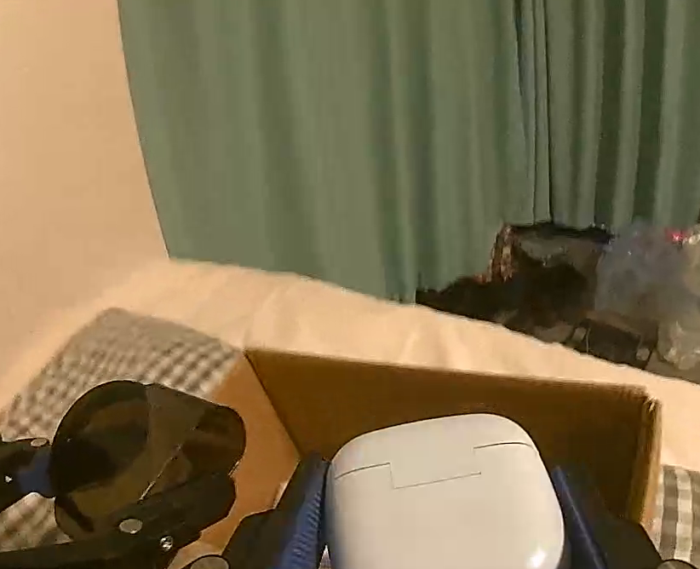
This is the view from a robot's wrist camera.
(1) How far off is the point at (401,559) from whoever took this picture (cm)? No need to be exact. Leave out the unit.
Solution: 9
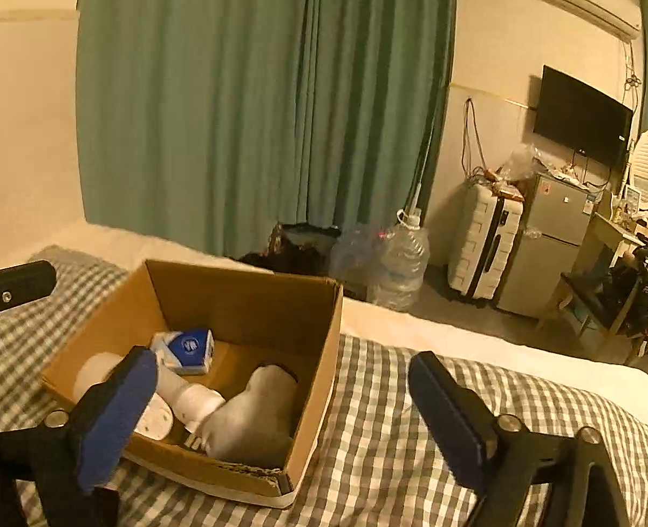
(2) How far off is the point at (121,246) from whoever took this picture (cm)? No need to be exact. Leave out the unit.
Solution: 65
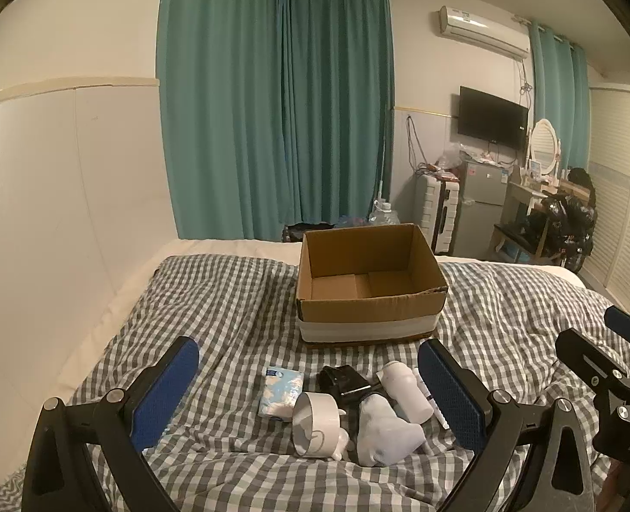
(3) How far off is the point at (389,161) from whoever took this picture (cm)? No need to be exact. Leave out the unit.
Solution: 216
